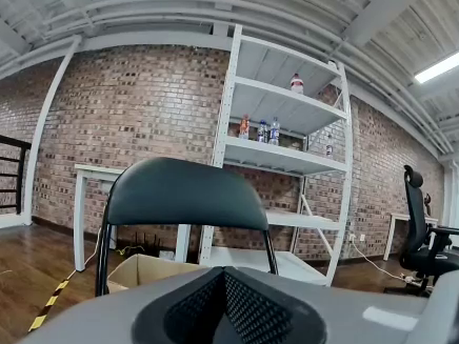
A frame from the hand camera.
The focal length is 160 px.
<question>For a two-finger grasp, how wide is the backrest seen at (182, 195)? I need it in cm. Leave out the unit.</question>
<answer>16.9</answer>
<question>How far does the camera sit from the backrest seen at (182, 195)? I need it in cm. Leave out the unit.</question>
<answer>39.2</answer>
